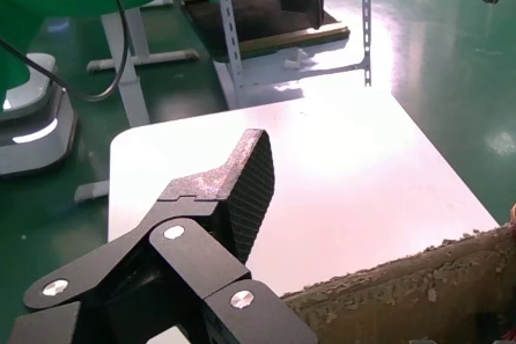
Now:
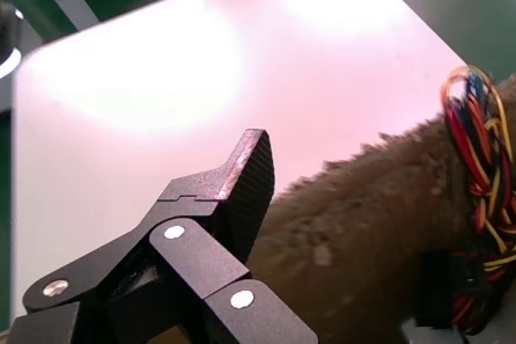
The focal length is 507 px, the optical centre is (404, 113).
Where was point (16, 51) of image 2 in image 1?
[56, 120]
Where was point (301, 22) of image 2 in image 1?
[352, 147]
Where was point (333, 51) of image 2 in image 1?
[377, 174]
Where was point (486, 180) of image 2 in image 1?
out of view
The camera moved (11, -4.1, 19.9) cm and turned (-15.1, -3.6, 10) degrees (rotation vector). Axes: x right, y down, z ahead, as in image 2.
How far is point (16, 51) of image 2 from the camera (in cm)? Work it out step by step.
In image 1: (56, 120)
Lens distortion: small
Corrected for the turn = (56, 120) rotated by (15.1, 3.6, -10) degrees = (91, 44)
Parallax in x = 91 - 16 = 75 px
Pixels from centre = 91 - 404 = -313 px
Depth = (focal length · move right - pixels from centre · move ahead) / parallax = (507 · 11 - (-313) · 19.9) / 75 = (5577 - (-6228.7)) / 75 = 11805.7 / 75 = 157.4 cm
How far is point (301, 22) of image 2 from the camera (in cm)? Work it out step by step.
In image 1: (352, 147)
Lens distortion: small
Corrected for the turn = (352, 147) rotated by (15.1, 3.6, -10) degrees = (378, 19)
Parallax in x = 378 - 301 = 77 px
Pixels from centre = 378 - 404 = -26 px
Depth = (focal length · move right - pixels from centre · move ahead) / parallax = (507 · 11 - (-26) · 19.9) / 77 = (5577 - (-517.4)) / 77 = 6094.4 / 77 = 79.1 cm
